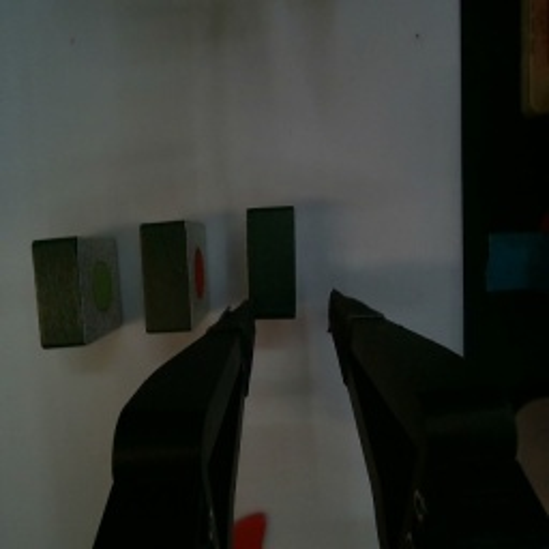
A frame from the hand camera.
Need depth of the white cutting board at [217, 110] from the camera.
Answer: It's about 0.178 m away.
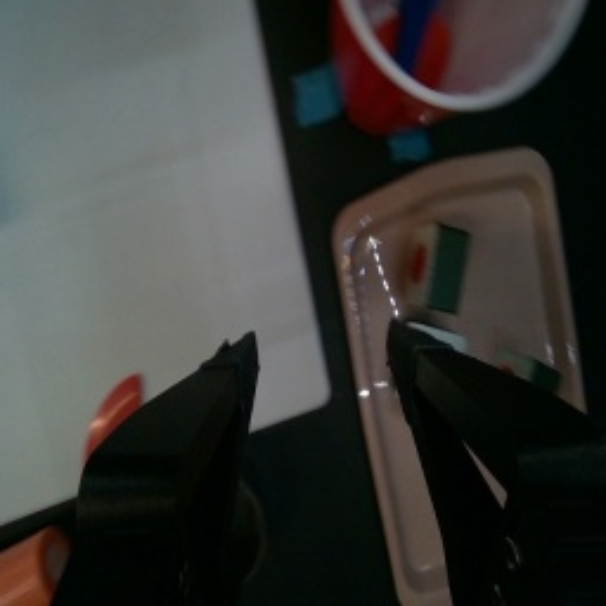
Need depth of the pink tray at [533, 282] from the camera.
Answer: It's about 0.250 m away.
